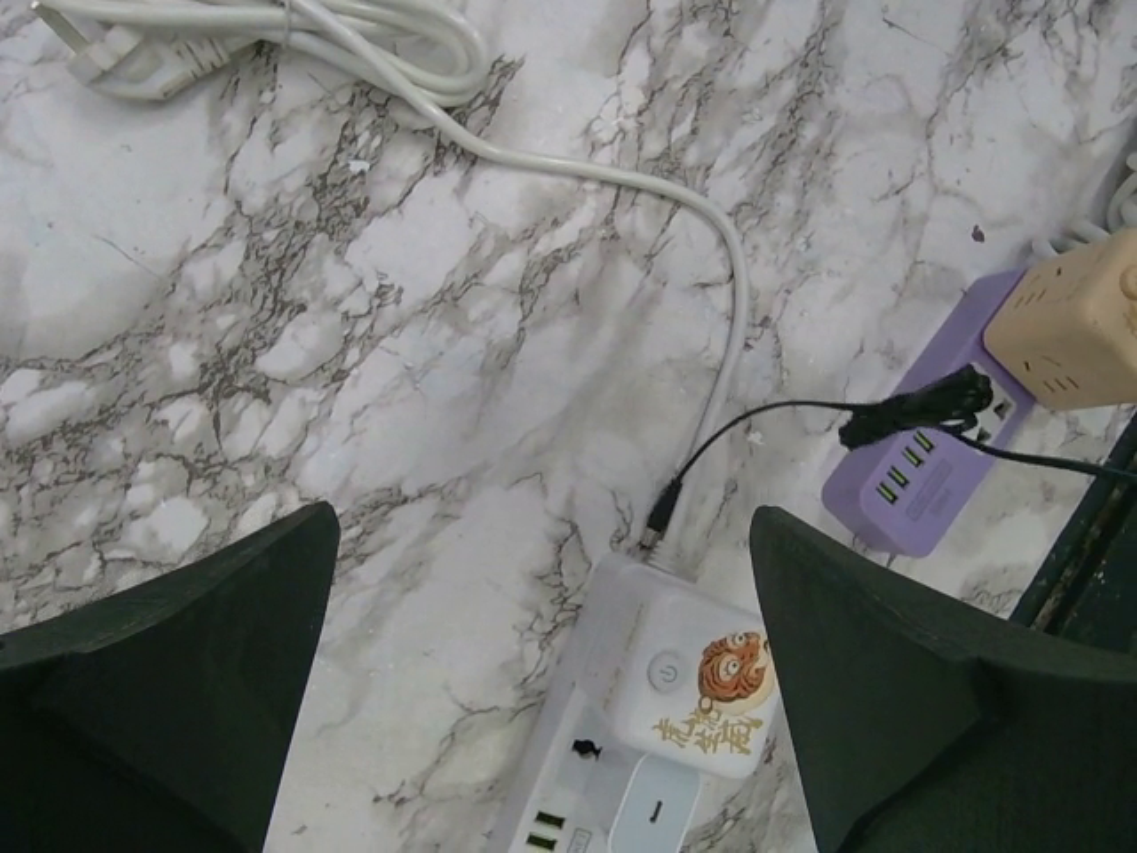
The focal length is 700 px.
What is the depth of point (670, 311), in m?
0.335
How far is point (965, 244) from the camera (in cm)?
37.1
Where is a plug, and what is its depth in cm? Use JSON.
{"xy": [128, 63], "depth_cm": 26.8}
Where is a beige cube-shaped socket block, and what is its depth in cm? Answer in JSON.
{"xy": [1063, 329], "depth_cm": 29.0}
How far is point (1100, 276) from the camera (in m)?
0.283
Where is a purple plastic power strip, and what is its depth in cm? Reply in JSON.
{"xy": [898, 493], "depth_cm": 32.4}
